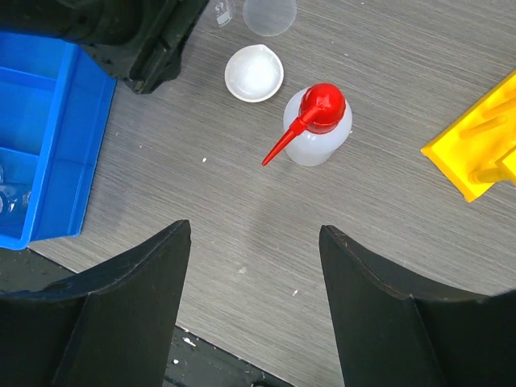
* **camera range to the yellow holed rack at pixel (473, 152) (cm):** 33.5
* **the red-capped squeeze bottle at pixel (318, 117) along-axis offset from the jaw tips (cm):** 10.3
* **the small white round dish at pixel (253, 76) axial distance ahead of gripper (cm):** 25.0
* **the red-capped squeeze bottle at pixel (318, 117) horizontal side vs hand:** right
* **the yellow holed rack at pixel (473, 152) sideways distance from gripper (cm):** right 23.2
